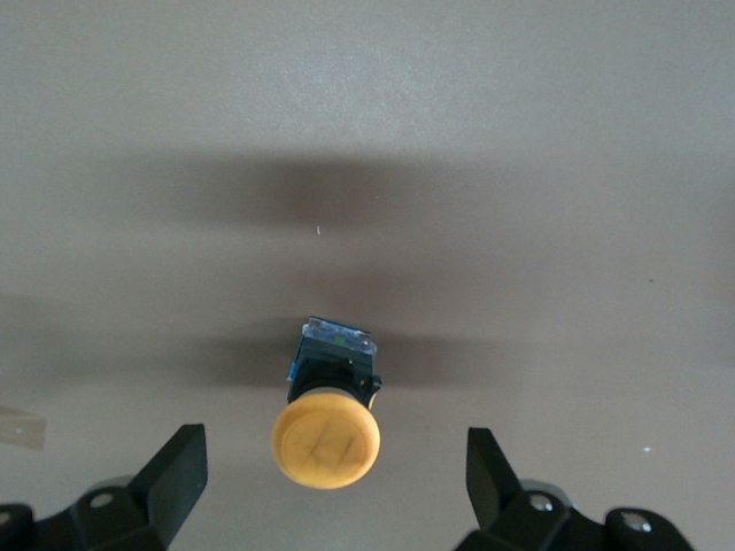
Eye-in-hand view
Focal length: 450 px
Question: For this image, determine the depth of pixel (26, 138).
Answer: About 7.6 inches

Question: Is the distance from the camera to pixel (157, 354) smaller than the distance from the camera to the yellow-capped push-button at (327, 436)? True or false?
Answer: False

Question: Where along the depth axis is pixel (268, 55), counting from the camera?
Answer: About 7.4 inches

